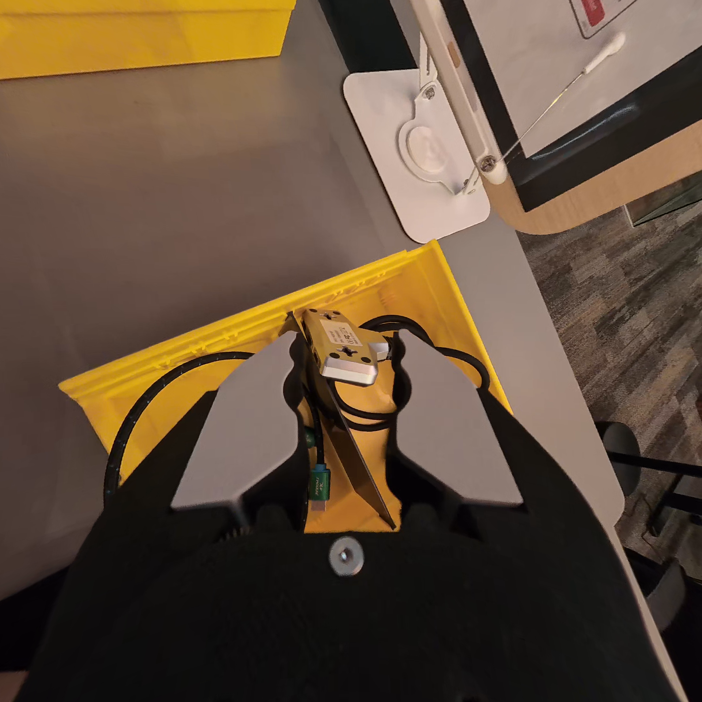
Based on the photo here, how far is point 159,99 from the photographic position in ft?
0.924

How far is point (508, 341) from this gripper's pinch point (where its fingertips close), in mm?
364

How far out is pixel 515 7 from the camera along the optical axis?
212 millimetres

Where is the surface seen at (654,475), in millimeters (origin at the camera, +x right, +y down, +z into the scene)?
(1818, 748, 1765)

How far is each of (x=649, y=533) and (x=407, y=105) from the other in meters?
2.476

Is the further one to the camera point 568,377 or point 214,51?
point 568,377

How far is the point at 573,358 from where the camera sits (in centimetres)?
160.5

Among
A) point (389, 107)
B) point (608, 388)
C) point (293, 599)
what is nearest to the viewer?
point (293, 599)

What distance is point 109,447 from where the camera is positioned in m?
0.198

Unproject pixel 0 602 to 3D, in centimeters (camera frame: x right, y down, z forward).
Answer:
(-24.3, 17.4, 20.4)

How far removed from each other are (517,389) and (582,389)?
5.131 feet

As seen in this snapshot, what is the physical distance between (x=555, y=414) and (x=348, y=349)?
41.1cm

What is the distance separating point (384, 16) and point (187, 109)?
1.042 feet

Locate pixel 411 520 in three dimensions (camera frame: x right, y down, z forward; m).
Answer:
(0.012, 0.034, 0.059)

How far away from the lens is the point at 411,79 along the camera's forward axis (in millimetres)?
403

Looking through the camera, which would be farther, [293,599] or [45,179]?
[45,179]

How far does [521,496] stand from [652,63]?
28.8 cm

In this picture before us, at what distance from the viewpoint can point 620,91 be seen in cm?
19.7

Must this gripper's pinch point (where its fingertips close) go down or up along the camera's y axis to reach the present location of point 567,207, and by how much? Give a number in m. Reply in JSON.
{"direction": "up", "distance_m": 0.108}

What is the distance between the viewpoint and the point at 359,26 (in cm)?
38.1

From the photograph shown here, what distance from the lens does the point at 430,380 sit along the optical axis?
9.7 cm

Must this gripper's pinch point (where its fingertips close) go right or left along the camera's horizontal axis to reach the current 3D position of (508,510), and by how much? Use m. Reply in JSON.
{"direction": "right", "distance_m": 0.034}

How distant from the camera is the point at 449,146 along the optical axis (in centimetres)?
41.2

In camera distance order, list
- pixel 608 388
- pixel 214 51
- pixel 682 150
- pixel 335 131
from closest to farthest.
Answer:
pixel 682 150
pixel 214 51
pixel 335 131
pixel 608 388

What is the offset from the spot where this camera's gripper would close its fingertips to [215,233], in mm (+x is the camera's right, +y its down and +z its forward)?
(-132, -108, 143)

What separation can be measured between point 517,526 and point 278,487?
51mm

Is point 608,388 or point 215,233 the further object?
point 608,388
